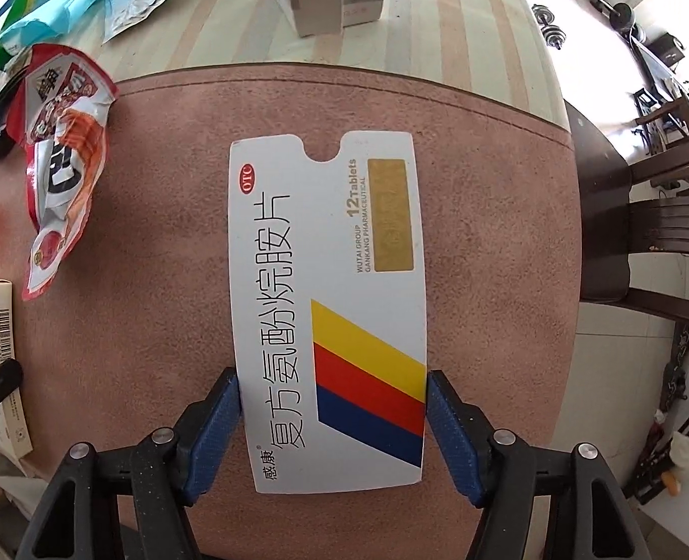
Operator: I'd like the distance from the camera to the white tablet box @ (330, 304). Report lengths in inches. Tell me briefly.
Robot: Measured from the camera, the white tablet box @ (330, 304) is 3.8 inches away.
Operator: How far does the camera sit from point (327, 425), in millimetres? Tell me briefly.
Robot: Point (327, 425) sits 100 millimetres from the camera.
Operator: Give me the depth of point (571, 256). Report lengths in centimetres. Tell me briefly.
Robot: The distance from the camera to point (571, 256) is 12.1 centimetres.
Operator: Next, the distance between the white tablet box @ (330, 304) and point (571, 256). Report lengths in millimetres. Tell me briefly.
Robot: The direct distance between the white tablet box @ (330, 304) and point (571, 256) works out to 118 millimetres.
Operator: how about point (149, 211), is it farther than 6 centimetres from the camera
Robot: Yes.
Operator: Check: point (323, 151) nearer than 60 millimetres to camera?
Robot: No.
